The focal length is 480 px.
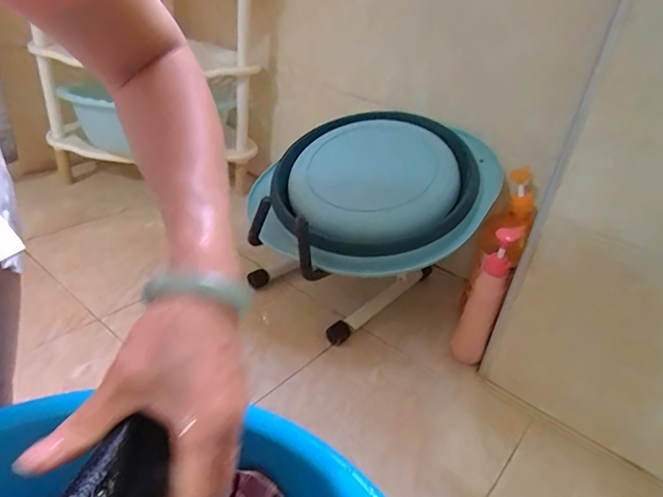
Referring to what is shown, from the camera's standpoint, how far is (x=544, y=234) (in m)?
0.62

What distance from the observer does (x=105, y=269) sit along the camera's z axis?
872mm

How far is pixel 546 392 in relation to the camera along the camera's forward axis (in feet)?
2.41

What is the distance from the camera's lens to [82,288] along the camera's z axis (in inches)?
32.88

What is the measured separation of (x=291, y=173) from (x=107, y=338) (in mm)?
388

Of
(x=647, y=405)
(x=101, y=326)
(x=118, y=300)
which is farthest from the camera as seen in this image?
(x=118, y=300)

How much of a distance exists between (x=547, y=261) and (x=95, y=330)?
0.68m

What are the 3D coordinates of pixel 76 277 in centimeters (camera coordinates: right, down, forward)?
(-45.3, 5.1, 84.7)

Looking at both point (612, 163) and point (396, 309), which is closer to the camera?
point (612, 163)

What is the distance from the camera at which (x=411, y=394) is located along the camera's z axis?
2.213 ft

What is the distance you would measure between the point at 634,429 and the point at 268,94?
0.95 metres

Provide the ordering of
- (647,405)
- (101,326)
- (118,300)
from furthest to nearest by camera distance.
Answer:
(118,300) > (101,326) > (647,405)

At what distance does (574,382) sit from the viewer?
2.313 ft

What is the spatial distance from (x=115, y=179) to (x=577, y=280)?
3.503ft

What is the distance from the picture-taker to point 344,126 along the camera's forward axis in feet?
2.76

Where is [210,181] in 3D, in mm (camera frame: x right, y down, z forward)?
(-84, -46, 331)

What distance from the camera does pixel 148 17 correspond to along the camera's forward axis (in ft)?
1.08

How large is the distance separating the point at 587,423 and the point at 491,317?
207 millimetres

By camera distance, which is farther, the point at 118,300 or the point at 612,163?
the point at 118,300

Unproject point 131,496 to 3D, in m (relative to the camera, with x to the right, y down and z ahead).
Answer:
(-0.099, 0.122, 0.235)

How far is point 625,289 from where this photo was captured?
1.908ft

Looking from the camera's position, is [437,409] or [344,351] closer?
[437,409]

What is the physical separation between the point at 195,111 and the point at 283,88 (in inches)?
30.82
